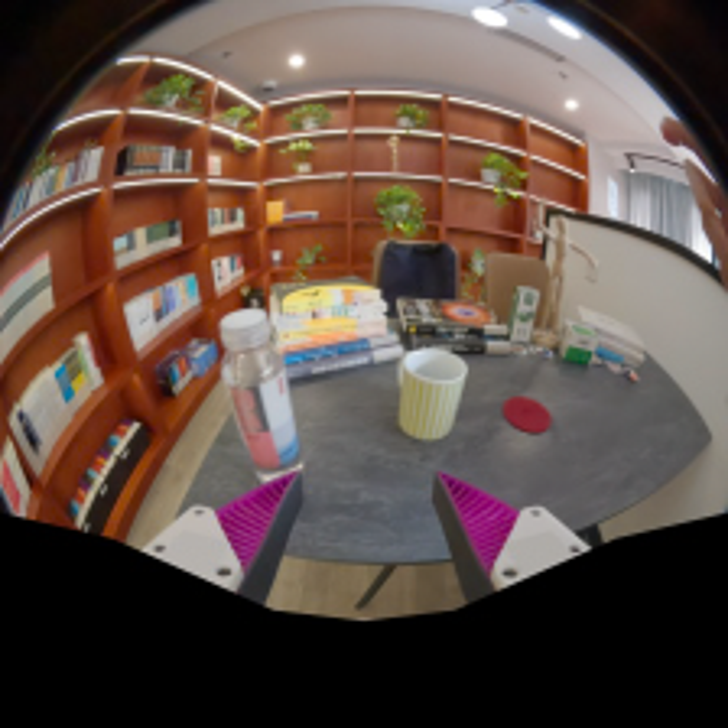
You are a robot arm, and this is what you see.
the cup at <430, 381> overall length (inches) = 4.6
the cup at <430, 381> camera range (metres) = 0.313
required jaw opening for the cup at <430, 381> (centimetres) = 7.1
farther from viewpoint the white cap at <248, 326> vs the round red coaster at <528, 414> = round red coaster
